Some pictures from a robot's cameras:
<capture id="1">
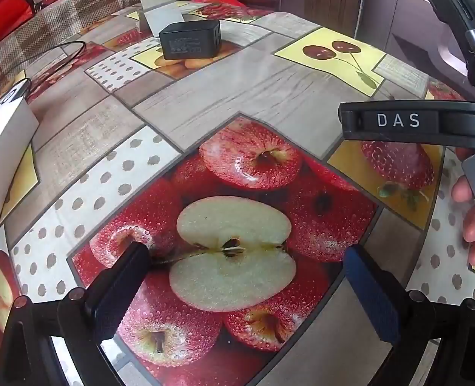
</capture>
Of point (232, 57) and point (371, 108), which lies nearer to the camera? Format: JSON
{"answer": "point (371, 108)"}
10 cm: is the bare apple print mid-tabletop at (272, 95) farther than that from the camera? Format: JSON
{"answer": true}
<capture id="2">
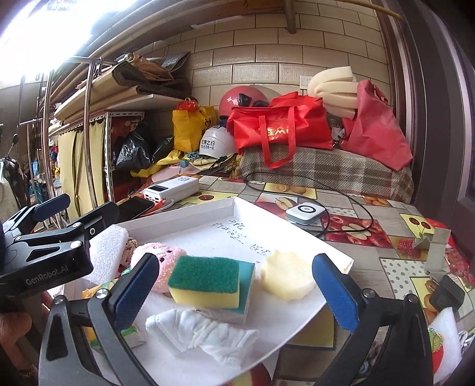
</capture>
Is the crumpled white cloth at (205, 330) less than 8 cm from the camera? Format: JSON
{"answer": false}
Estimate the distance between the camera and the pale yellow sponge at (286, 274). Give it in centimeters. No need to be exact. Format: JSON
{"answer_cm": 19}
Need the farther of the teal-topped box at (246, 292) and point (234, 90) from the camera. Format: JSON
{"answer": "point (234, 90)"}
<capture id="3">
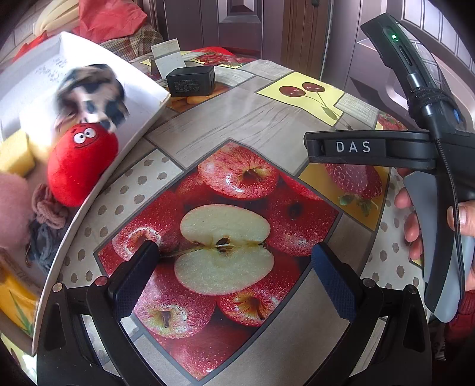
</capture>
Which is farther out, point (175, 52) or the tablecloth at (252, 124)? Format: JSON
{"answer": "point (175, 52)"}
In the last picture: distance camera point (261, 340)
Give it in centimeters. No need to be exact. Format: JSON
{"answer_cm": 8}
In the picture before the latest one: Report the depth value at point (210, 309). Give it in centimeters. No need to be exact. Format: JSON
{"answer_cm": 14}
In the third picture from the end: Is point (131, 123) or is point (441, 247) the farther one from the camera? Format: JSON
{"answer": "point (131, 123)"}
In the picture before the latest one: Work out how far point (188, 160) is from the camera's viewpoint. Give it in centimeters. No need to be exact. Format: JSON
{"answer_cm": 84}
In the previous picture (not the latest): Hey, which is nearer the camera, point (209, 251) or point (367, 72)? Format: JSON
{"answer": "point (209, 251)"}
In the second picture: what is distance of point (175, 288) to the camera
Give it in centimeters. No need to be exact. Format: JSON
{"answer_cm": 13}
